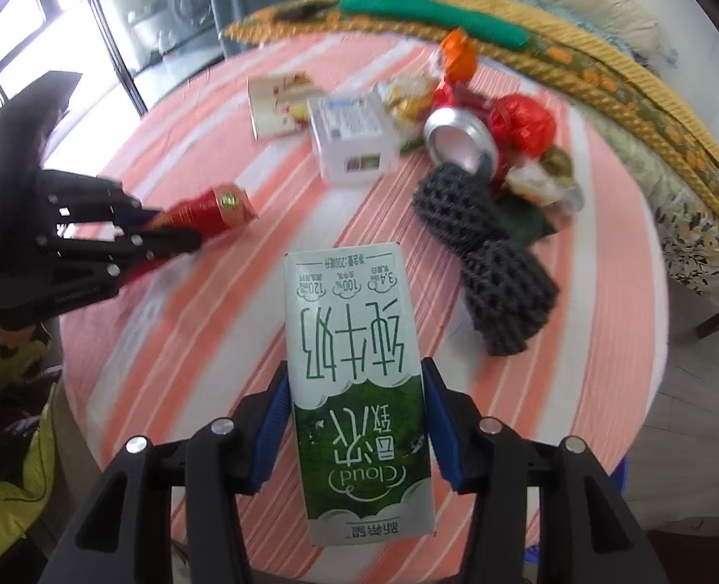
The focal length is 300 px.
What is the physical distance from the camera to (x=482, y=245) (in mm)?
154

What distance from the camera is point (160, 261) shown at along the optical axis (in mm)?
165

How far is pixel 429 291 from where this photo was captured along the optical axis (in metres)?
0.180

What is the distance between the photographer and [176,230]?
0.527ft

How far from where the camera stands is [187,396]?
151mm

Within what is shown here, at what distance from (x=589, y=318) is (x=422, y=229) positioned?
0.142 meters

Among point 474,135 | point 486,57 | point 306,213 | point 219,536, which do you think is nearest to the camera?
point 219,536

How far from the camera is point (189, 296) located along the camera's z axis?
179 mm

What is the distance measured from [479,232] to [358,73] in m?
0.300

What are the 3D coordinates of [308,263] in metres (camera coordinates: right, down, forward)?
(-0.020, -0.011, 0.114)

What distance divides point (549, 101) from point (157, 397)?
55.7 centimetres

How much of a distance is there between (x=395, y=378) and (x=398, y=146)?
0.168 metres

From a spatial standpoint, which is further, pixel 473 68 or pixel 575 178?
pixel 575 178

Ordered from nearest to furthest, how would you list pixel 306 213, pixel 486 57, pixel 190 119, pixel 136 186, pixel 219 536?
pixel 219 536 → pixel 306 213 → pixel 136 186 → pixel 190 119 → pixel 486 57

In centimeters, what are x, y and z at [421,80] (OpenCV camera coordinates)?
(5.5, -18.7, 21.2)

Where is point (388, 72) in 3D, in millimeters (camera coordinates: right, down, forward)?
(40, -286, 314)

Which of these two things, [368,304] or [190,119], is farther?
[190,119]

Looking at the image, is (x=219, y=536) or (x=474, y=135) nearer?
(x=219, y=536)

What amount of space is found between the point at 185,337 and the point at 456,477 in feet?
0.565

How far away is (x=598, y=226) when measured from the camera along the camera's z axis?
20.8 cm

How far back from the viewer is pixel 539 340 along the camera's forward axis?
0.543ft

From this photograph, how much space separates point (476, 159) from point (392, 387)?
15.7 centimetres

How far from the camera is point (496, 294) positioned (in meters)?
0.138
